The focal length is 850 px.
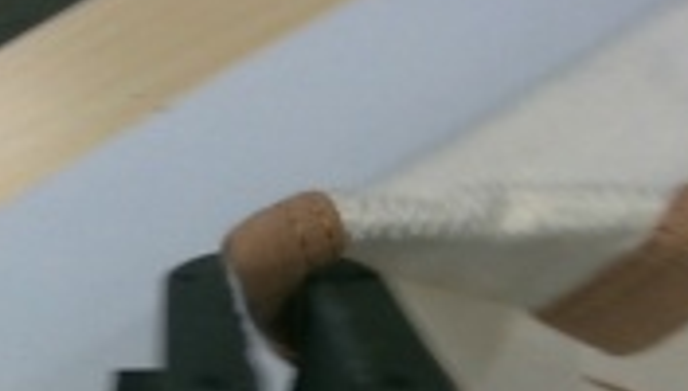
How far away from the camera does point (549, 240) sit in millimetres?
104

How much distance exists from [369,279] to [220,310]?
18mm

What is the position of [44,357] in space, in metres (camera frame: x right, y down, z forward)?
(-0.083, 0.045, 0.225)

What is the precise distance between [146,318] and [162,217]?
35mm

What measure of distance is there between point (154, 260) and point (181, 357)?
166mm

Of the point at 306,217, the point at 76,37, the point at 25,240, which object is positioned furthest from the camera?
the point at 76,37

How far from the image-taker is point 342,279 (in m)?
0.099

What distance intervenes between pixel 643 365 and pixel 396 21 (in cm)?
13.7

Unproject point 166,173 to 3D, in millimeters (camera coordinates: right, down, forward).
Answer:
(-56, -7, 262)

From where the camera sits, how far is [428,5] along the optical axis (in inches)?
11.61

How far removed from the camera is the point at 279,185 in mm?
255

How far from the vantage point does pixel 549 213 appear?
10.3 cm

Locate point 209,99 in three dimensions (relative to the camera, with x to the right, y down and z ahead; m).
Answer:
(-0.045, -0.031, 0.280)

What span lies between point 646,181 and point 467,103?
0.162 meters

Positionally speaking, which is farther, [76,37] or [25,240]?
[76,37]

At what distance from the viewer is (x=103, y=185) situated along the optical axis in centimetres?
26.2

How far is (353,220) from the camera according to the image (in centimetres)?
10.2

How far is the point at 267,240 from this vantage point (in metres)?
0.100

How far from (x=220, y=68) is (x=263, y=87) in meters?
0.043

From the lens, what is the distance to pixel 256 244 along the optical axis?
101 millimetres

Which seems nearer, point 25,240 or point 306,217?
point 306,217

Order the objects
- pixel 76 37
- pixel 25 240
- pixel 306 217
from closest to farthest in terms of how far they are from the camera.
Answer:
1. pixel 306 217
2. pixel 25 240
3. pixel 76 37
